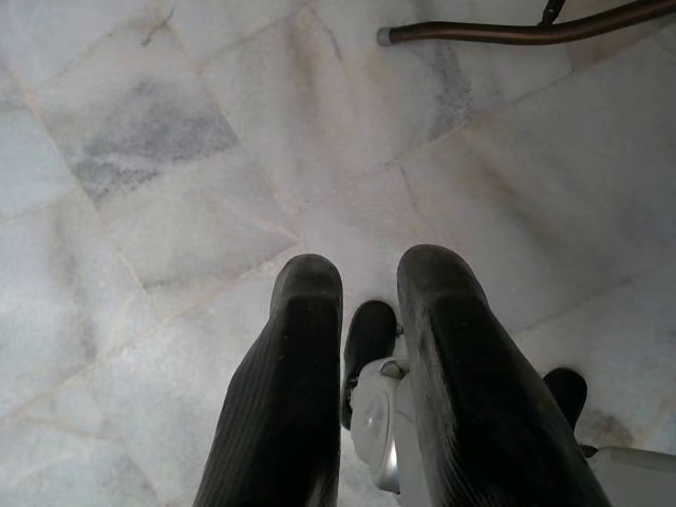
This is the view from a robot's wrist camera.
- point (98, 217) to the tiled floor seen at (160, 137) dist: 15.9 centimeters
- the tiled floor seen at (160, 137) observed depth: 68.1 centimeters
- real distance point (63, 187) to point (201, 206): 22.5 centimeters
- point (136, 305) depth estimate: 67.5 centimeters
